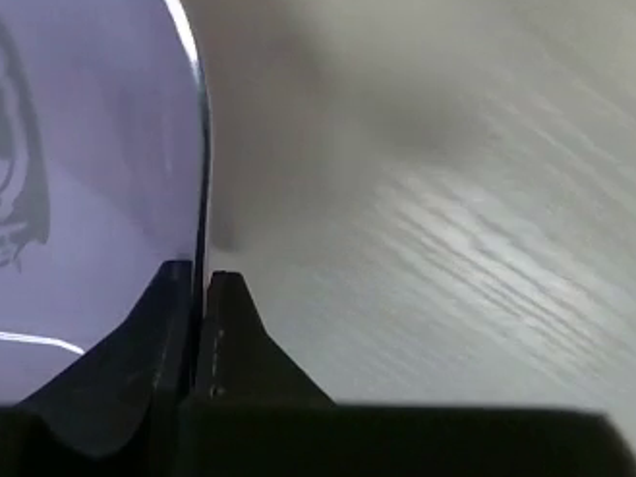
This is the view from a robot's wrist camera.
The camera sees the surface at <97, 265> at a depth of 15.9 cm.
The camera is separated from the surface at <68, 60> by 13.6 cm.
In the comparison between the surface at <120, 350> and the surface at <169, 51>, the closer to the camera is the surface at <120, 350>.
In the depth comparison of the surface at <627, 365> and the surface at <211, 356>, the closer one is the surface at <211, 356>.
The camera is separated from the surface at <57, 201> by 15.1 cm.
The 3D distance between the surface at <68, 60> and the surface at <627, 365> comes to 12.8 cm.
